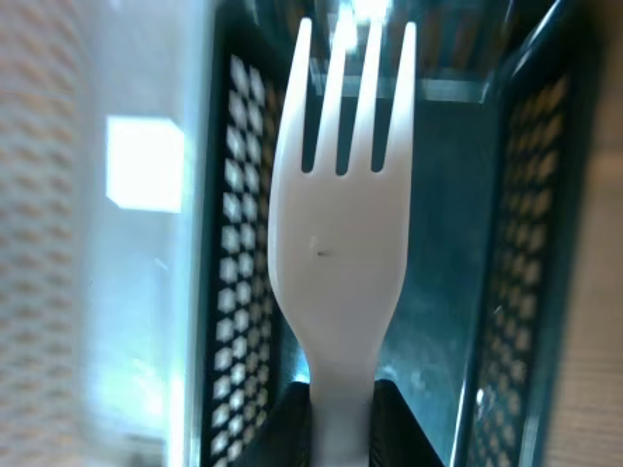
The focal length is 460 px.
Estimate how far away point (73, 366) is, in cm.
26.9
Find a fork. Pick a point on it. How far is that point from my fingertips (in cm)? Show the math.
Where the fingertips would meet: pixel (335, 417), depth: about 9.5 cm
Fork: pixel (338, 215), depth: about 8.6 cm
Ahead = object depth - fingertip depth = 8.6 - 9.5 = -0.9 cm
Right of the fingertips: about 0.1 cm
Down from the fingertips: about -4.1 cm
Distance = sqrt(ahead^2 + right^2 + down^2) = sqrt((-0.9)^2 + 0.1^2 + (-4.1)^2) = 4.2 cm
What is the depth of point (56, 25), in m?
0.243
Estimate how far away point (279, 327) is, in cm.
23.3
